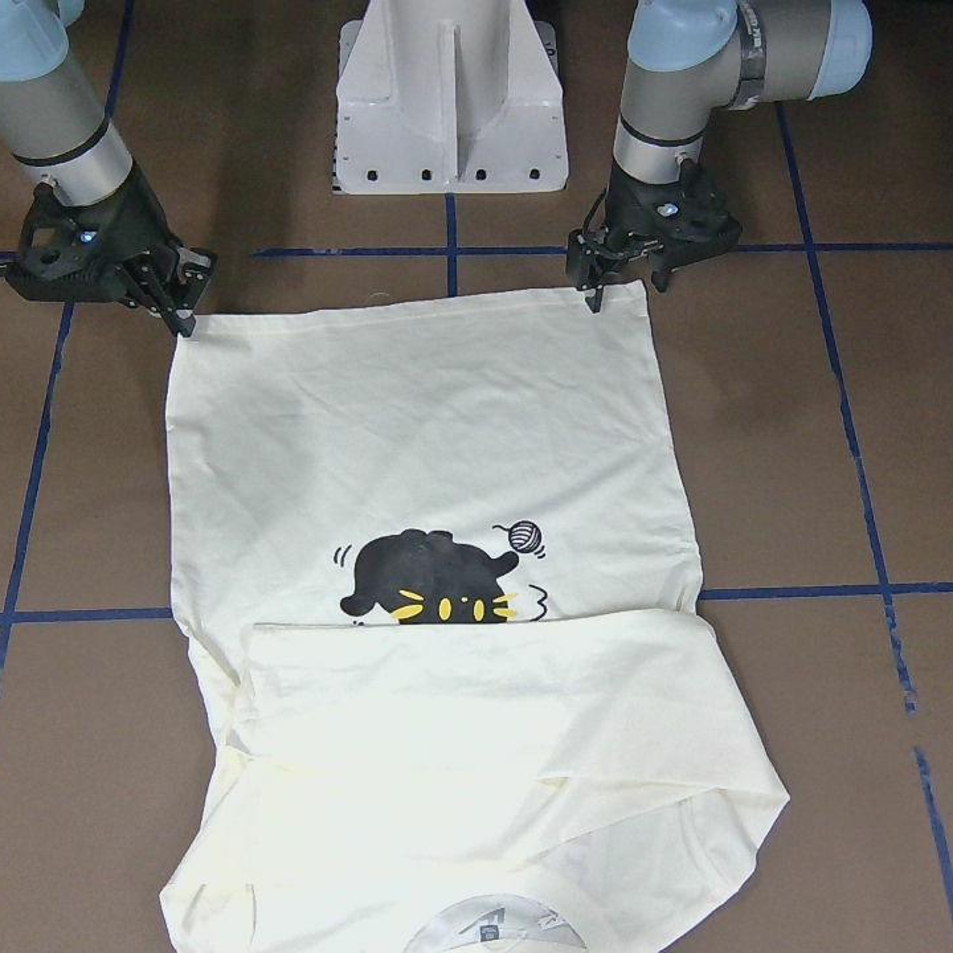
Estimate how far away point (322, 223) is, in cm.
101.0
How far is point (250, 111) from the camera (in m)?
1.070
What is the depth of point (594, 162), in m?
1.065
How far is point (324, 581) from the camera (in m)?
0.831
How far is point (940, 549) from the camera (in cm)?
88.0
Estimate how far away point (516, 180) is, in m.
1.032
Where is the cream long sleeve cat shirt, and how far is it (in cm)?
(466, 684), 79.8 cm
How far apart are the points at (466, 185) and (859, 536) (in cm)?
56.6
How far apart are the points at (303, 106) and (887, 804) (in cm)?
96.2
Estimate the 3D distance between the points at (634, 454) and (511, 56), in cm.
47.0
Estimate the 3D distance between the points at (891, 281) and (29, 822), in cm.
99.1
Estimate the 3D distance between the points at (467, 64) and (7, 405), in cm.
57.9
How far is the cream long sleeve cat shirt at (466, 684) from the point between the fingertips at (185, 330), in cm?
42.6
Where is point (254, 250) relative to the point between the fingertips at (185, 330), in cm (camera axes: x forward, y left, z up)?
12.0, -3.1, 10.6
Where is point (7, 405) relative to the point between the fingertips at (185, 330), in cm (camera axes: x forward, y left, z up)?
2.6, 18.4, -6.9
